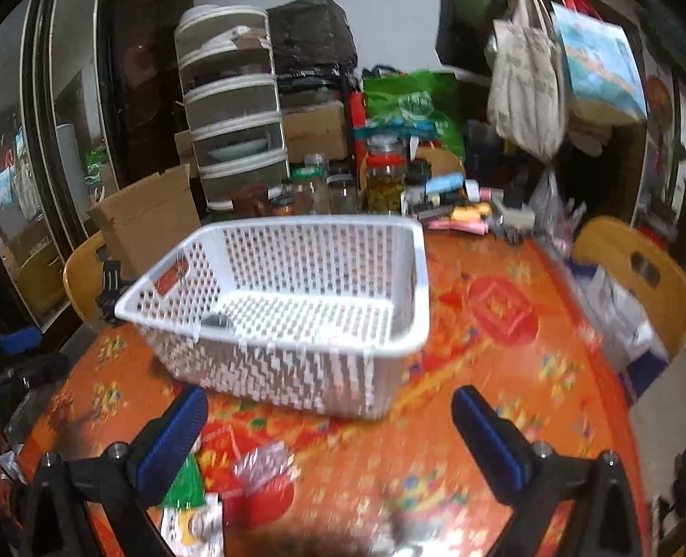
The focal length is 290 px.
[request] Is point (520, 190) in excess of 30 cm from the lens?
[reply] Yes.
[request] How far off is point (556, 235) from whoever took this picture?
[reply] I'd say 70.0 cm.
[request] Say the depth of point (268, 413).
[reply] It's roughly 27.9 cm from the lens.
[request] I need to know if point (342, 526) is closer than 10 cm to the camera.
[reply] No.
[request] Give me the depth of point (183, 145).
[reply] Close to 99.2 cm.
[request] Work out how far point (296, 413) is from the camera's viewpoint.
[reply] Around 27.9 cm.
